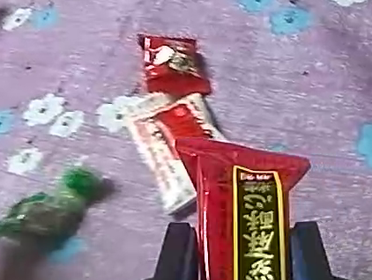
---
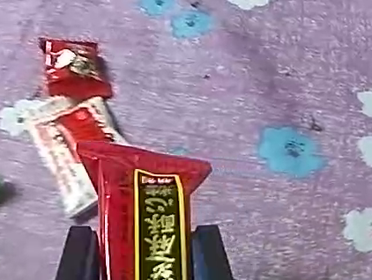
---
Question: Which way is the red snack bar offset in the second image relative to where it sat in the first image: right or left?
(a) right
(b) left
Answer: b

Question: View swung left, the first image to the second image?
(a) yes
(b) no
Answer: b

